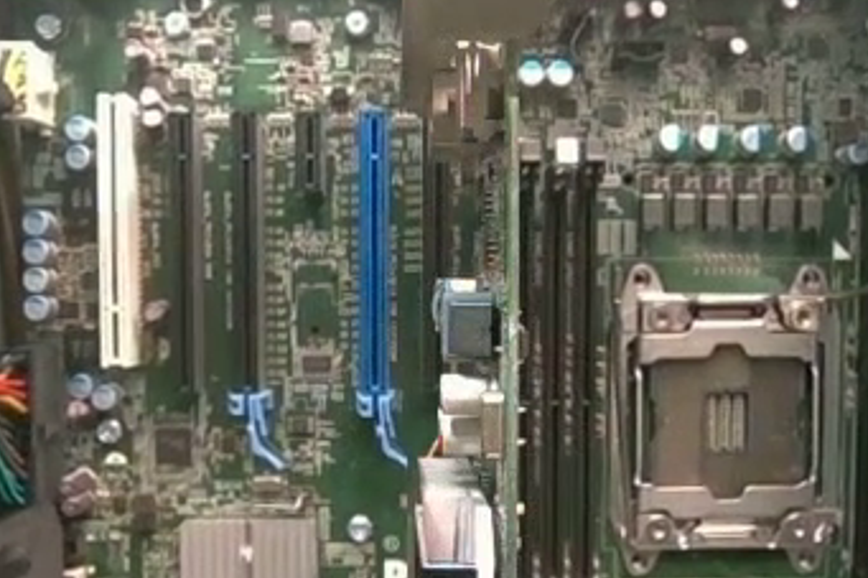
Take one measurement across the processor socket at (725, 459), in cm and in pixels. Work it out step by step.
Actual size ~ 8.4 cm
Edges: (725, 296), (725, 551)
Size in the image = 551 - 296 = 255 px
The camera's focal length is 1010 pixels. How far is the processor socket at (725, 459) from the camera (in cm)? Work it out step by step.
Depth = focal length * actual size / size in the image = 1010 * 8.4 / 255 = 33.3 cm
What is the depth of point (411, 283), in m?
0.327
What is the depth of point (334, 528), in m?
0.333
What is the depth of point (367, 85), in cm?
32.5
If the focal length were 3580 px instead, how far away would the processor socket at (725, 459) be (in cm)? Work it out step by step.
Depth = focal length * actual size / size in the image = 3580 * 8.4 / 255 = 117.9 cm
